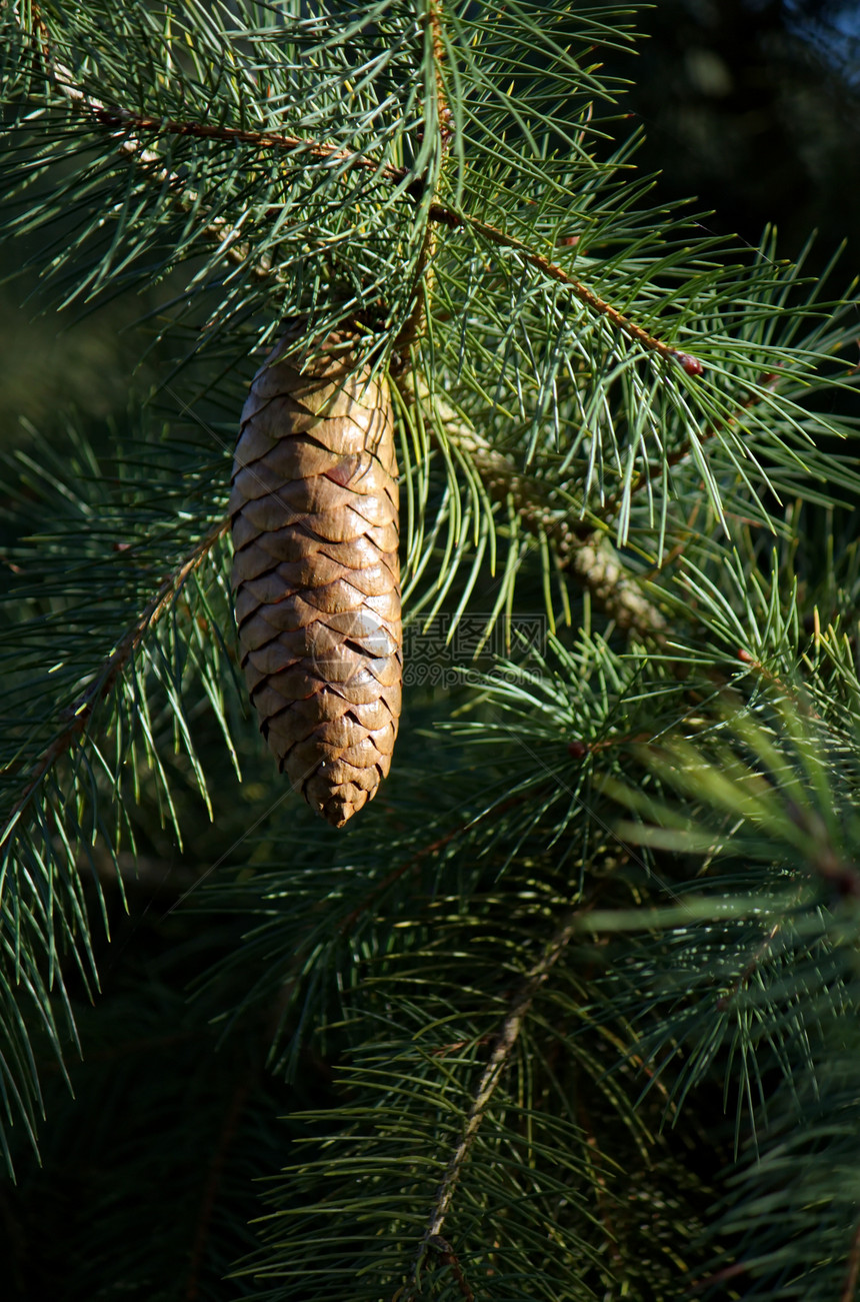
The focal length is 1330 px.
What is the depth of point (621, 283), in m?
0.30
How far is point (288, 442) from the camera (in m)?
0.30
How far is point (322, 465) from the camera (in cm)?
29.8
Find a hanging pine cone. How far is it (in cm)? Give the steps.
Position in the image: (320, 573)
Edges: (328, 338), (336, 823)
Span in the image = √((336 - 328)² + (823 - 338)²) = 485 px
Actual span ≈ 10.8 cm
Distance = focal length × actual span / span in the image = 1330 × 10.8 / 485 = 29.6 cm
